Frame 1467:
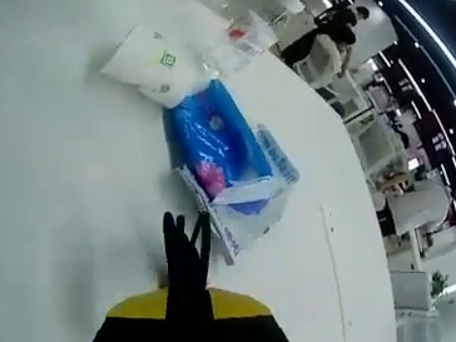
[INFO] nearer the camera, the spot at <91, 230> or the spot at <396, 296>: the spot at <91, 230>
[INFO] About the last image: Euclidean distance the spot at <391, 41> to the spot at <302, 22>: 2.52 m
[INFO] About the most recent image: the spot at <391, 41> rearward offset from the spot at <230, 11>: 1.38 m
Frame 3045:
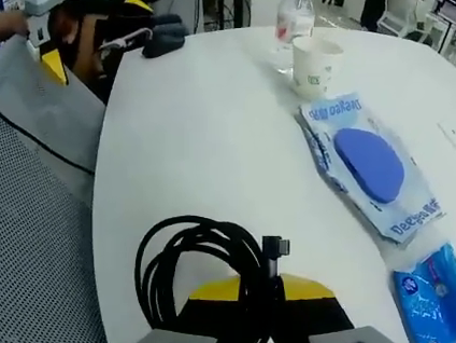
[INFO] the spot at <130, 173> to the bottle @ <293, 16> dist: 0.32 m
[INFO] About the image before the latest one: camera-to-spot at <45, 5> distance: 0.21 m
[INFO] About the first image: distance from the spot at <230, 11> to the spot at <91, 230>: 3.79 m
